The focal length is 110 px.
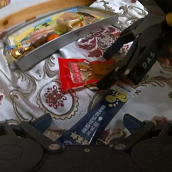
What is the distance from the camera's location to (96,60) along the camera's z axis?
0.229m

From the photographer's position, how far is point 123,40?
202 mm

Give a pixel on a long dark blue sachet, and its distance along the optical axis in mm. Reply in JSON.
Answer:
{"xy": [98, 119], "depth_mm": 144}

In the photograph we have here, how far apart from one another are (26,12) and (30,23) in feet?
0.166

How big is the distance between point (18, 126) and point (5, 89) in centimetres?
12.3

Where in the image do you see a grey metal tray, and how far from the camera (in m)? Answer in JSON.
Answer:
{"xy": [71, 35], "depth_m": 0.256}

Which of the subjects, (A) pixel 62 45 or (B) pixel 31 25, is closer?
(A) pixel 62 45

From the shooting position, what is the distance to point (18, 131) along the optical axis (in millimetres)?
78

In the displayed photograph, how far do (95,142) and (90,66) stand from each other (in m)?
0.141

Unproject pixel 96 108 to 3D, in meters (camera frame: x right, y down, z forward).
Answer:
(0.016, 0.032, 0.158)

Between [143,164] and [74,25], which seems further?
[74,25]

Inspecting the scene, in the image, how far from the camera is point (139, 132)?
7.3cm

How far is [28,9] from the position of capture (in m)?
0.333

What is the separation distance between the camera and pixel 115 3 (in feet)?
1.221

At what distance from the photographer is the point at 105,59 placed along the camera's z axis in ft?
0.775

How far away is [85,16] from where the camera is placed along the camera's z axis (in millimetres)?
306

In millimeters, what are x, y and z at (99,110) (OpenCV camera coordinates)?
(19, 35, 154)

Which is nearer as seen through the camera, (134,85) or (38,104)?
(38,104)

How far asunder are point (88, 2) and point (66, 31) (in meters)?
0.354
